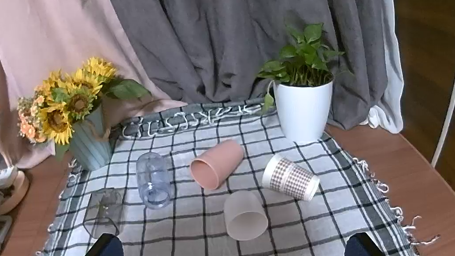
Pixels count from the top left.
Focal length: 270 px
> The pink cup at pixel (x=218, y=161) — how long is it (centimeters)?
~11.9 cm
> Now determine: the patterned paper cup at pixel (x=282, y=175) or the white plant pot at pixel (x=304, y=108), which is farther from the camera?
the white plant pot
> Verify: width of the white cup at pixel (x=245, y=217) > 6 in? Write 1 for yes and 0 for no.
0
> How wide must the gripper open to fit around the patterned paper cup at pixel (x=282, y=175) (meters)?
~0.056 m
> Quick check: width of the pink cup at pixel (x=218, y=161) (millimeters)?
~66 mm
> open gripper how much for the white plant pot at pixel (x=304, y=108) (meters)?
~0.120 m
